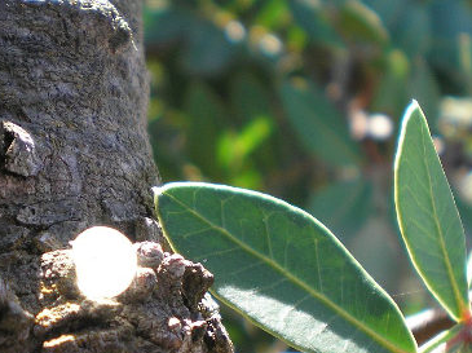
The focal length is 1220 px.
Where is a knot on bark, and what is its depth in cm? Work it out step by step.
Pixel: (127, 320)
Endpoints: (36, 325), (217, 320)
Apparent size = √((217 - 36)² + (325 - 320)²) = 181 px
True size ≈ 2.1 cm
Distance = focal length × true size / apparent size = 1220 × 2.1 / 181 = 14.2 cm
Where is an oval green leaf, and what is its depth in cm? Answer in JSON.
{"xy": [286, 276], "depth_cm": 15.1}
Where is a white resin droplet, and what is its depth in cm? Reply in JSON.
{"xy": [104, 261], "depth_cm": 14.1}
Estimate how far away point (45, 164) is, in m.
0.150
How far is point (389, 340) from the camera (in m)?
0.152
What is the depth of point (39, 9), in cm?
16.2
